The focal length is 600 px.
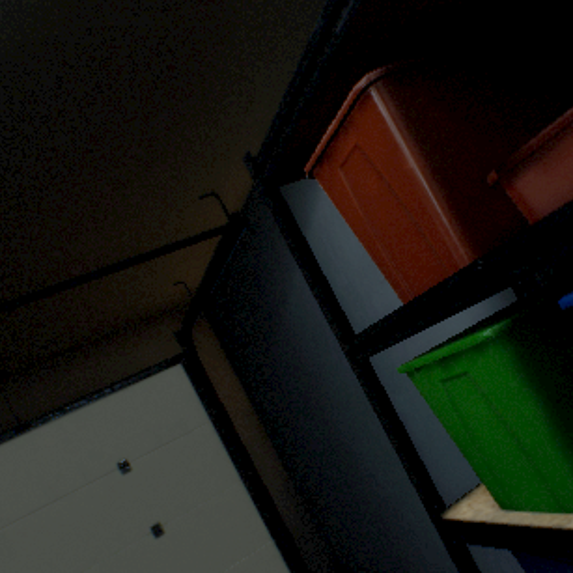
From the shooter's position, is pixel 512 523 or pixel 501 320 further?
pixel 512 523

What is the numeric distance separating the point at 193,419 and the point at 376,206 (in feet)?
12.5

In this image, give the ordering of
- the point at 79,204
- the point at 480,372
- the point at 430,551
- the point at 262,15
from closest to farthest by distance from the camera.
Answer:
1. the point at 480,372
2. the point at 262,15
3. the point at 79,204
4. the point at 430,551

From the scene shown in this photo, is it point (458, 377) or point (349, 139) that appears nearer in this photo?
point (458, 377)

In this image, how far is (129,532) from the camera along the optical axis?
435 cm

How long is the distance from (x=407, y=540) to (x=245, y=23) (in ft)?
8.67

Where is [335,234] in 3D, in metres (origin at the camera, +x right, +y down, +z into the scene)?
(0.22, -0.21, 2.56)

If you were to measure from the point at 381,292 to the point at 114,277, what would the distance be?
171cm

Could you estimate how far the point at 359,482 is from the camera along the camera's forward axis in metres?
3.45

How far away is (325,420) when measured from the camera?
3.54 meters

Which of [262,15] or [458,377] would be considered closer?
[458,377]

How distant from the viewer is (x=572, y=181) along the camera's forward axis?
2.51 ft

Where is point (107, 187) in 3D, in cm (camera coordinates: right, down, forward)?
(-65, -36, 245)

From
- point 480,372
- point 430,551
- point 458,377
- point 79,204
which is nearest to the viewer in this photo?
point 480,372

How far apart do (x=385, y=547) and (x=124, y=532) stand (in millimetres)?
1932

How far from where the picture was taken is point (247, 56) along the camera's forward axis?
202 cm

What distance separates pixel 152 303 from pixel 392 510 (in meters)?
2.25

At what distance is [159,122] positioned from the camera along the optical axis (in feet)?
7.11

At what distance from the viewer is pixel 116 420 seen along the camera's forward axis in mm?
4572

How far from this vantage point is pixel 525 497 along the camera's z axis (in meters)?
1.06

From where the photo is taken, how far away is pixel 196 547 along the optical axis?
14.5 ft

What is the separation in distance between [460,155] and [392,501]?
252 cm

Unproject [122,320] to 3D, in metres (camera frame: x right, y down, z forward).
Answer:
(-1.12, 0.26, 4.47)
